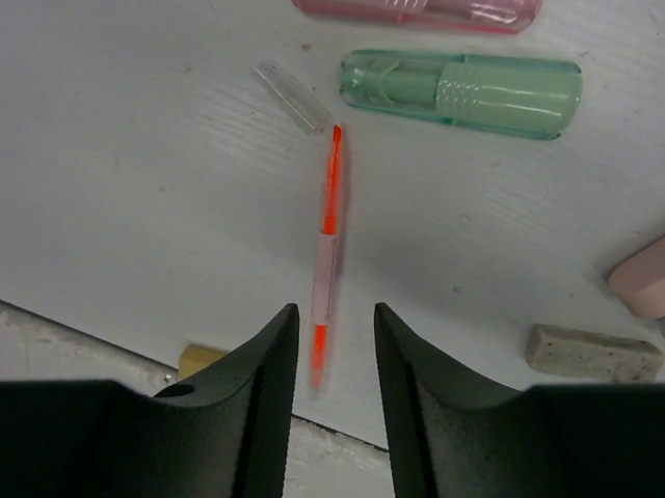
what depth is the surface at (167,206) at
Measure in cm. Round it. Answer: roughly 19 centimetres
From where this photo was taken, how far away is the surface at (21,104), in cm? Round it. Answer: roughly 18 centimetres
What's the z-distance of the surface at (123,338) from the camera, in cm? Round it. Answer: roughly 23 centimetres
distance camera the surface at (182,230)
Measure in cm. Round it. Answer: roughly 20 centimetres
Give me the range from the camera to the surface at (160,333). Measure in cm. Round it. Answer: roughly 23 centimetres
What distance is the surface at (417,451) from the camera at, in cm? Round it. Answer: roughly 6 centimetres
